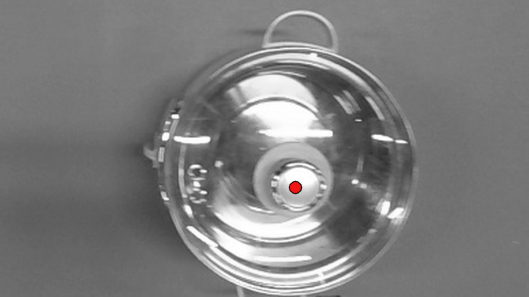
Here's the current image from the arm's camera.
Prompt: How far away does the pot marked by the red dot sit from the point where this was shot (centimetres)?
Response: 45.2

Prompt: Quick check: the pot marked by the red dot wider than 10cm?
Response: yes

